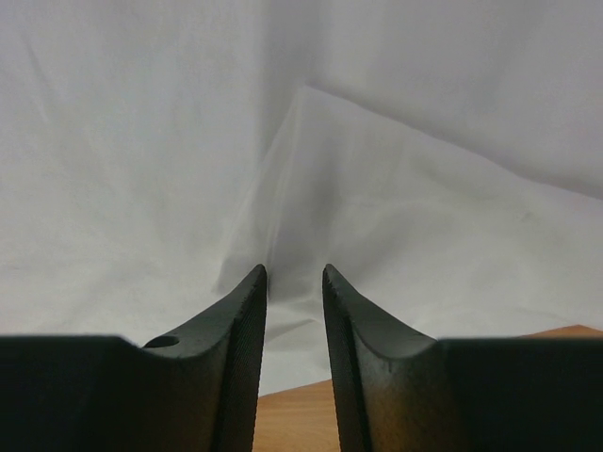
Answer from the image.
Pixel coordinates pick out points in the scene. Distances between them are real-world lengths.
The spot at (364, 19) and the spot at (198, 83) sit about 5.8 cm from each other.
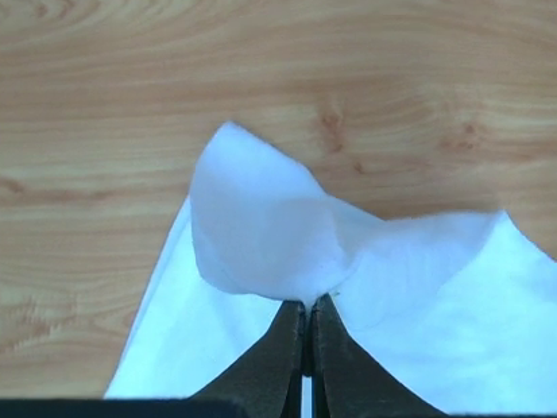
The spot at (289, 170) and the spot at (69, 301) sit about 16.8 cm from each other.
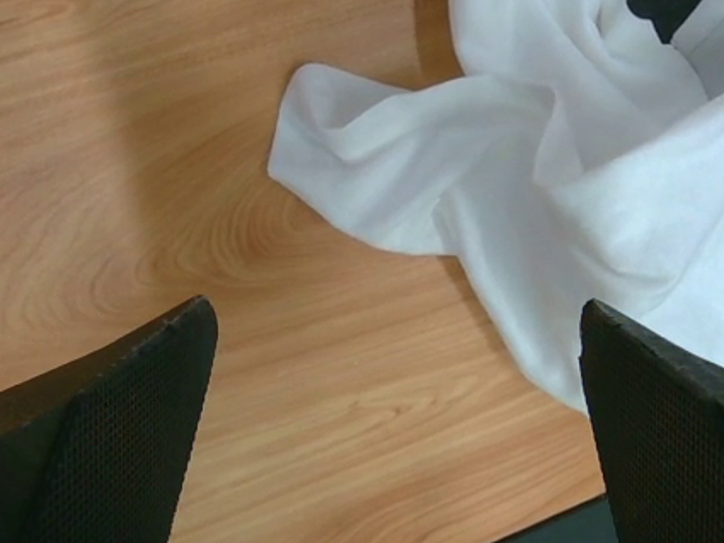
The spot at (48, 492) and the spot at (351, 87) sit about 17.1 cm from each other.
